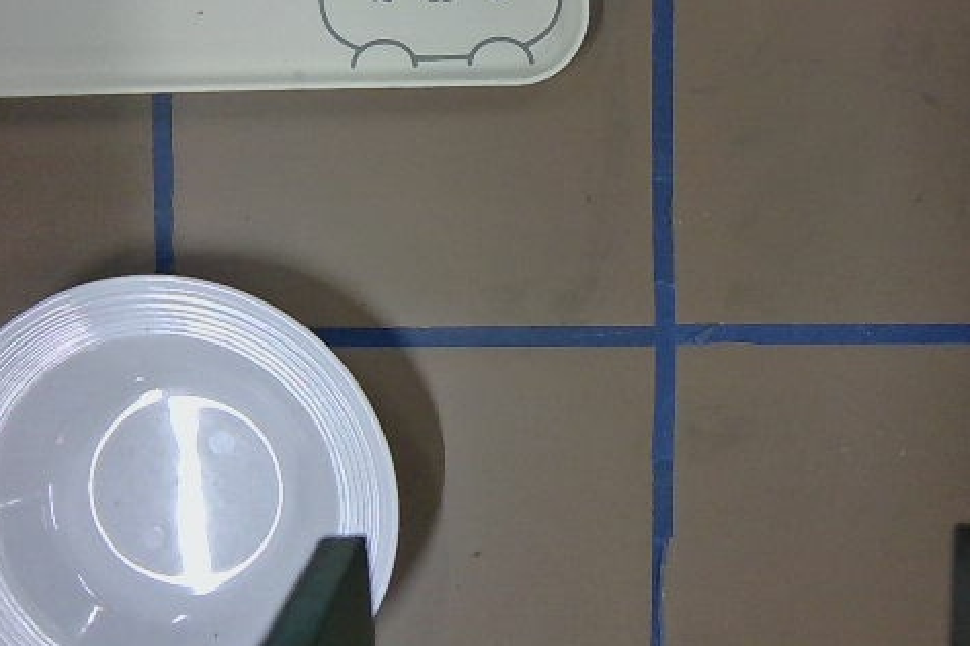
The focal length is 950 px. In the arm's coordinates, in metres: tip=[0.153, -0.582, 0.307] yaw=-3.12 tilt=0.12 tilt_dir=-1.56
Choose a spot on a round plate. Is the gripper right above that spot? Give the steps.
Round plate: at (150, 448)
Where the gripper would land: (611, 331)
Error right in the picture ~ -0.227 m
Error up in the picture ~ -0.052 m
Picture right, in the arm's axes = (cos(yaw), sin(yaw)) = (cos(-3.12), sin(-3.12)) = (-1.000, -0.022)
Picture up, in the arm's axes = (-sin(yaw), cos(yaw)) = (0.022, -1.000)
Move = error right * picture right + error up * picture up = -0.227 * (-1.000, -0.022) + (-0.052) * (0.022, -1.000) = (0.226, 0.057) m
Target = tip + move = (0.153, -0.582) + (0.226, 0.057) = (0.379, -0.525) m
Length of the move = sqrt(0.226**2 + 0.057**2) = 0.233 m
Lined up (within 0.02 m)? 0.233 >= 0.02, so no
